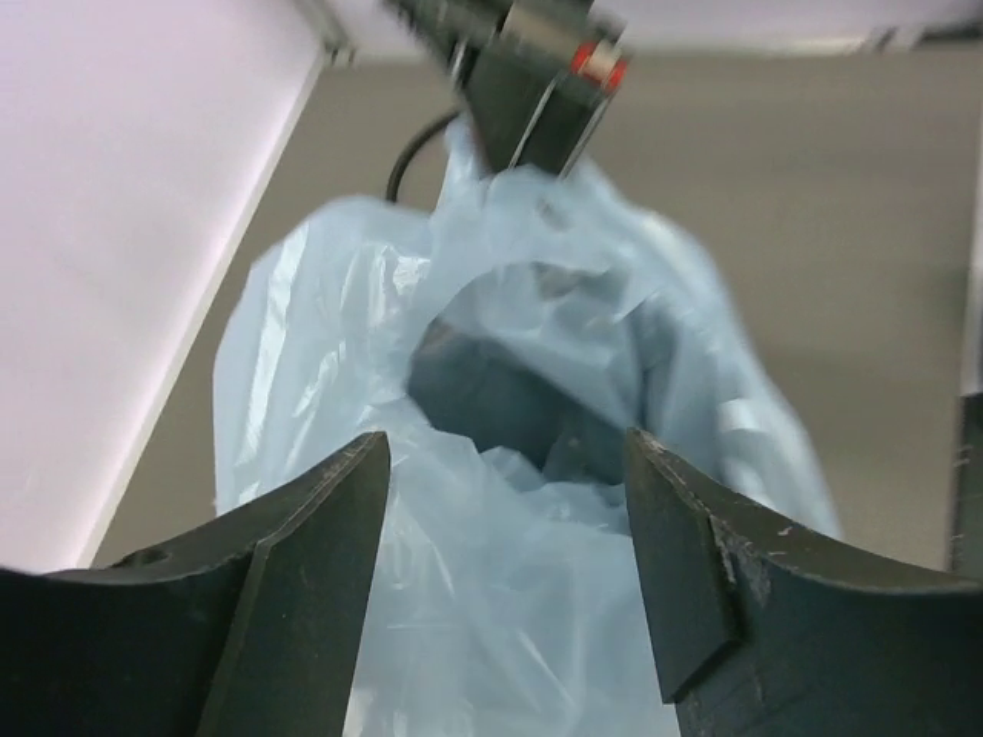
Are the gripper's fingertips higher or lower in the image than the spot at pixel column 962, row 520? higher
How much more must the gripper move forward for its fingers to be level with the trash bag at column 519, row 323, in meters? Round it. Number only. 0.09
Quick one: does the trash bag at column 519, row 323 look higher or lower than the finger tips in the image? higher
